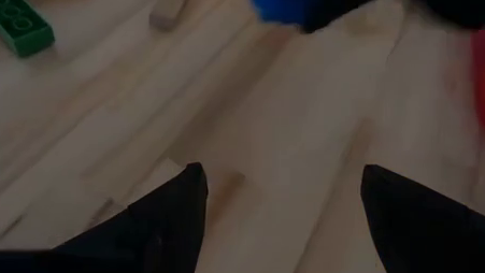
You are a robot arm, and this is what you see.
### So, is the green block at pixel (10, 16) currently right of my fingers? True or false?
False.

### If the gripper moves 20 inches forward, will its fingertips overshoot the green block at pixel (10, 16)? True or false?
True.

### Which way in the image should the gripper move, vertically, to close in on the green block at pixel (10, 16)? Reply with up or down.
Up.

